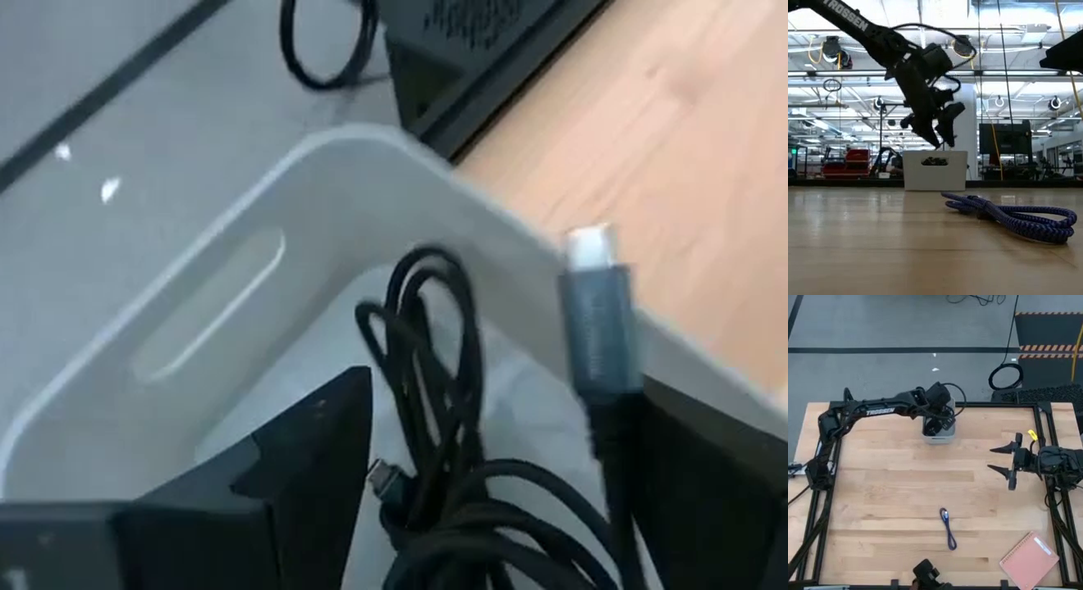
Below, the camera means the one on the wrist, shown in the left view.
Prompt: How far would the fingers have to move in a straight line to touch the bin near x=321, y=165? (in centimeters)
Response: About 7.9 cm

